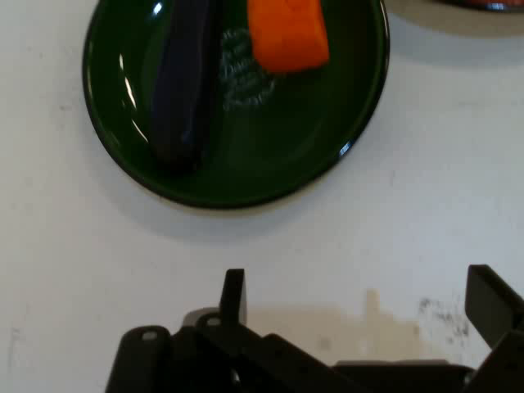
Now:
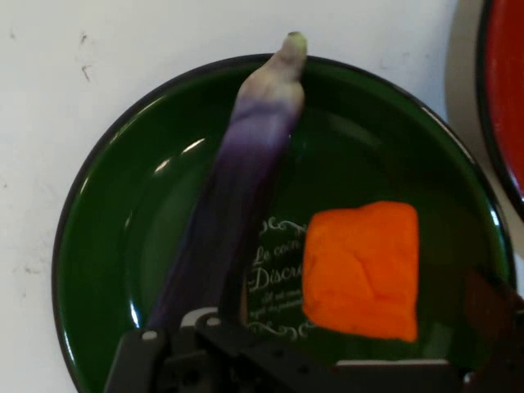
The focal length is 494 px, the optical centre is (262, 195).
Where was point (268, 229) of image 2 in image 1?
[228, 38]
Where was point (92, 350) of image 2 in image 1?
[116, 129]
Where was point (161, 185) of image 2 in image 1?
[150, 26]
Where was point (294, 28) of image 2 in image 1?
out of view
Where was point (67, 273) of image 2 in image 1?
[92, 77]
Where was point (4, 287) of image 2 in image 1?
[45, 124]
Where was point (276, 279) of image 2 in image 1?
[238, 68]
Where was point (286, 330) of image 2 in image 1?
[250, 100]
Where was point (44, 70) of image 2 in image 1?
out of view
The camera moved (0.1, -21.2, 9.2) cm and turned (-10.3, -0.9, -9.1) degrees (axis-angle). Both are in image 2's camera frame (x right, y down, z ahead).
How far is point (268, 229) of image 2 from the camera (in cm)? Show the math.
In image 1: (228, 38)
Lens distortion: small
With the camera's turn undone = (228, 38) rotated by (10.3, 0.9, 9.1) degrees = (268, -70)
Disparity in y = -70 − 229 = -299 px
Pixels from centre = -70 − 195 = -265 px
Depth = (focal length × move down − pixels from centre × move ahead) ÷ disparity = (494 × (-21.2) − (-265) × 9.2) ÷ (-299) = (-10472.8 − (-2438)) ÷ (-299) = -8034.8 ÷ (-299) = 26.9 cm
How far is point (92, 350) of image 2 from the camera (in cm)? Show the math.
In image 1: (116, 129)
Lens distortion: small
With the camera's turn undone = (116, 129) rotated by (10.3, 0.9, 9.1) degrees = (138, 13)
Disparity in y = 13 − 350 = -337 px
Pixels from centre = 13 − 195 = -182 px
Depth = (focal length × move down − pixels from centre × move ahead) ÷ disparity = (494 × (-21.2) − (-182) × 9.2) ÷ (-337) = (-10472.8 − (-1674.4)) ÷ (-337) = -8798.4 ÷ (-337) = 26.1 cm
